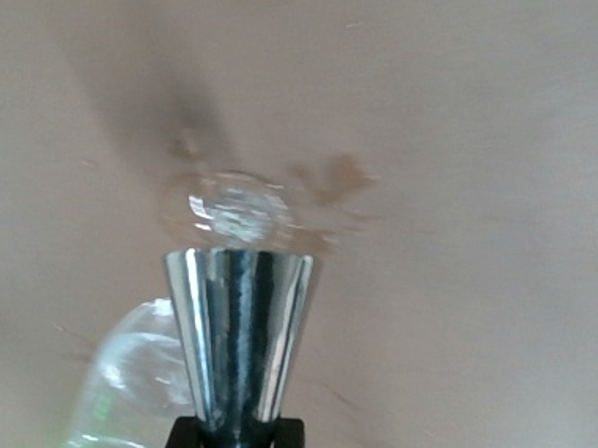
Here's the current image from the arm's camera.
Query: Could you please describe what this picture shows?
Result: A shiny, flared metal cup-like object stands just above black gripper jaws, with clear, transparent objects nearby on a plain greyish-beige surface marked with brownish patches.
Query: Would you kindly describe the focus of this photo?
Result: Soft and somewhat blurry.
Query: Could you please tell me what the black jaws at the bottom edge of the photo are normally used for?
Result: They are normally used for gripping and holding objects.
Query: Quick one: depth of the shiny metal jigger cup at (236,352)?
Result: around 157 millimetres
